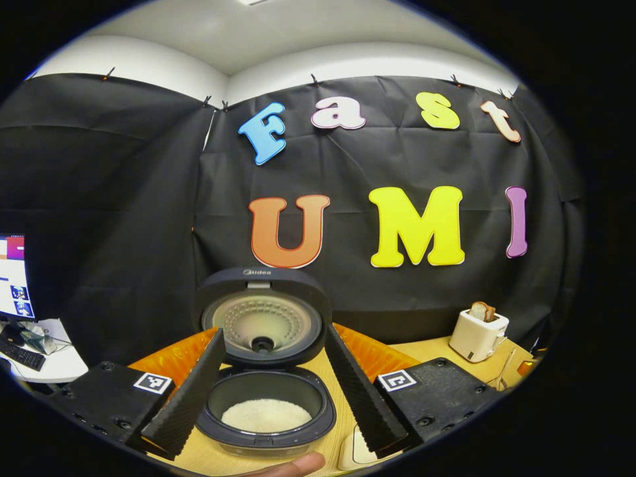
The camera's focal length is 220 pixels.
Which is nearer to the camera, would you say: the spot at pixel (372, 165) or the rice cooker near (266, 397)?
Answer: the rice cooker near (266, 397)
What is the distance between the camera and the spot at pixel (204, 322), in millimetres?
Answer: 250mm
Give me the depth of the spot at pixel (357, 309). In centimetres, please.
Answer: 64.7cm
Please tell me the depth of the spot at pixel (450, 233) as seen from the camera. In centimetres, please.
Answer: 58.3cm
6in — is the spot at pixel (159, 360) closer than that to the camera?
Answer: yes
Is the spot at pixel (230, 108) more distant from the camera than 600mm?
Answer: yes
